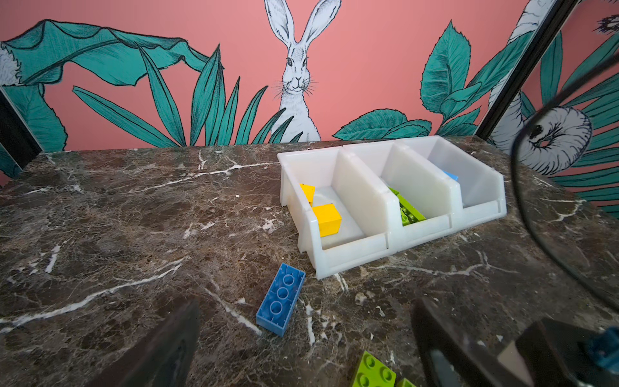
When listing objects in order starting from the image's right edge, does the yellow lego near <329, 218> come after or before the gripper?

Before.

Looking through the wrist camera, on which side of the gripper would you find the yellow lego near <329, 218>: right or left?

Right.

